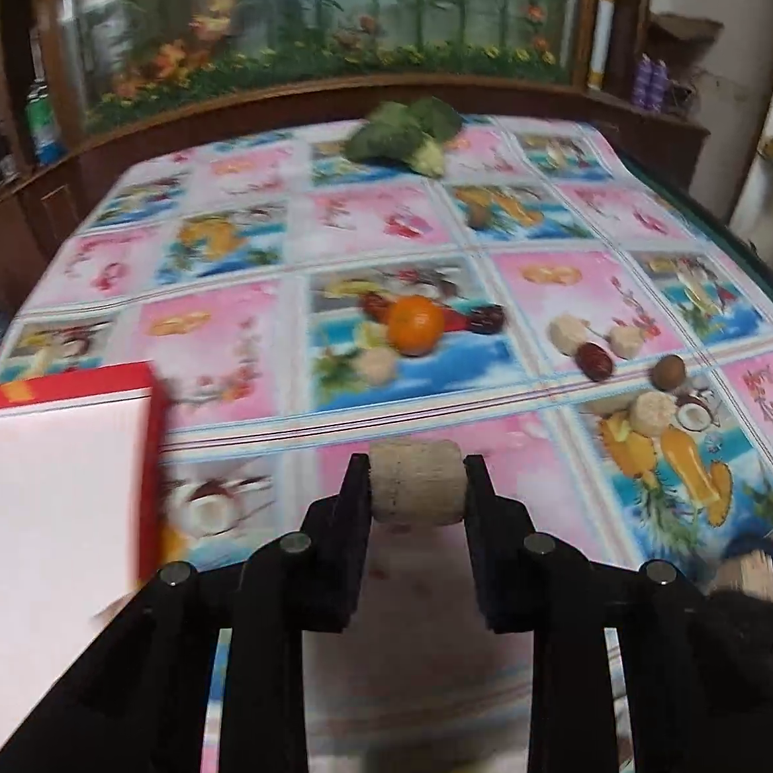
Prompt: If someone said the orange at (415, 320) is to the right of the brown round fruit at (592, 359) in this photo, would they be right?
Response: no

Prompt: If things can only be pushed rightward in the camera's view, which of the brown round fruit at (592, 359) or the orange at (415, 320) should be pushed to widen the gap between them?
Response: the brown round fruit

